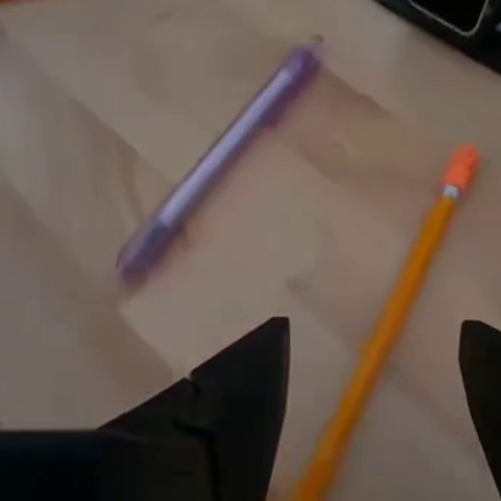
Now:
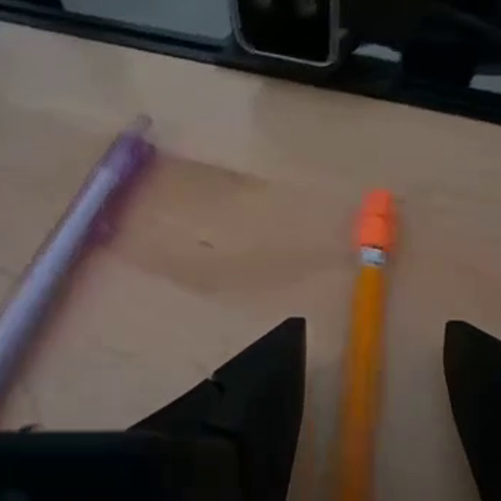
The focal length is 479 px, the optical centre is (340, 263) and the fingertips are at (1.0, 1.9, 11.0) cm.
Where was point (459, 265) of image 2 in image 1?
out of view
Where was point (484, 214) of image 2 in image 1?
out of view
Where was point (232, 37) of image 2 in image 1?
out of view
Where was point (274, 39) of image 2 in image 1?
out of view
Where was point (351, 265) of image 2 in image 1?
[435, 193]
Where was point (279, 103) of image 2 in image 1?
[419, 53]
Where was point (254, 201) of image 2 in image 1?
[379, 125]
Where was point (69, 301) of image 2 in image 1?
[244, 162]
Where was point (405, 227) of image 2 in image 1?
[482, 181]
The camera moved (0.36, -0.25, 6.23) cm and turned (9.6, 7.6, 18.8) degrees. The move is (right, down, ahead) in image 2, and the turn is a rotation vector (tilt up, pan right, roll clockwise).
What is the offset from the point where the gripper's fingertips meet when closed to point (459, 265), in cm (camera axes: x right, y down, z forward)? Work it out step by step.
Same point in image 1: out of view, so can't triangulate
Estimated depth ≈ 13.7 cm
Right of the camera = (x − centre x) × depth / focal length = (459 − 340) × 13.7 / 479 = 3.4 cm
Down from the camera = (y − centre y) × depth / focal length = (265 − 263) × 13.7 / 479 = 0.1 cm
Offset = (right, down, depth) − fingertips = (3.4, 0.1, 13.7) − (1.0, 1.9, 11.0) = (2.4, -1.8, 2.7) cm
Would the fingertips close on that exact spot? no
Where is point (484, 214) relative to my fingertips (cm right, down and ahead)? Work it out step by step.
Same point in image 1: out of view, so can't triangulate
Estimated depth ≈ 15.0 cm
Right of the camera = (x − centre x) × depth / focal length = (484 − 340) × 15.0 / 479 = 4.5 cm
Down from the camera = (y − centre y) × depth / focal length = (214 − 263) × 15.0 / 479 = -1.5 cm
Offset = (right, down, depth) − fingertips = (4.5, -1.5, 15.0) − (1.0, 1.9, 11.0) = (3.5, -3.4, 4.0) cm
Would the fingertips close on that exact spot? no
